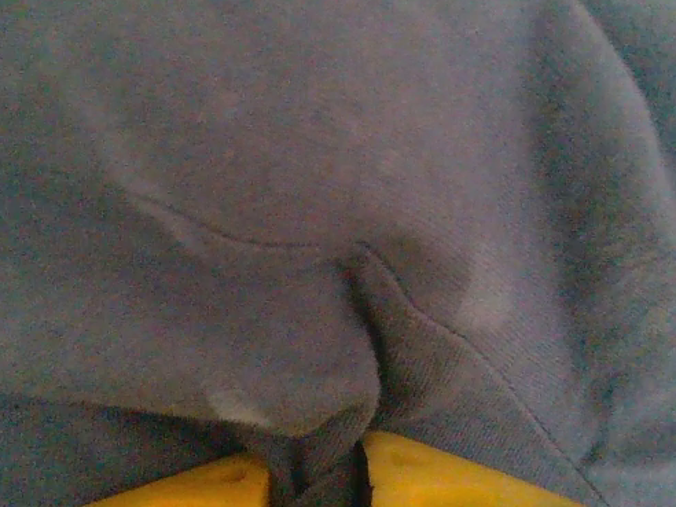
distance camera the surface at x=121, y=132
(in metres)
about 0.074 m
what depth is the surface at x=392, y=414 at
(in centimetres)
about 8.9 cm
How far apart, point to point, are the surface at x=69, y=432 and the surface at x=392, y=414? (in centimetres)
about 5.2 cm
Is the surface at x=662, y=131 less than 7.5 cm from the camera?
no
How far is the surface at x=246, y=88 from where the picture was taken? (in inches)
about 3.0 in
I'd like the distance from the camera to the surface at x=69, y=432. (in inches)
about 3.2 in
